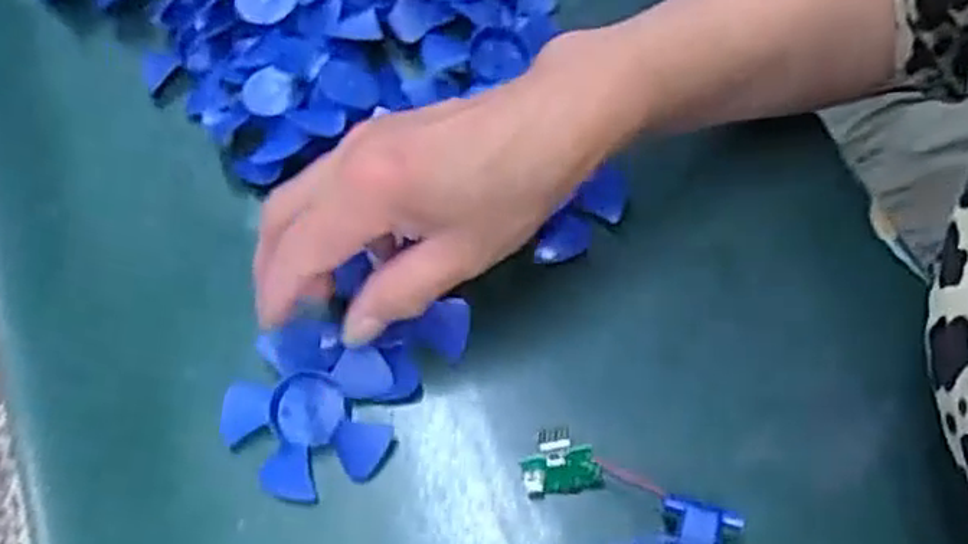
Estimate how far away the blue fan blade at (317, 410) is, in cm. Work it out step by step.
Edge pixels: (280, 330), (375, 472)
Actual span ≈ 7.3 cm
Apparent span = sqrt((375 - 280)^2 + (472 - 330)^2) = 171 px
Focal length ≈ 910 px
Depth = focal length * actual span / apparent span = 910 * 7.3 / 171 = 38.8 cm
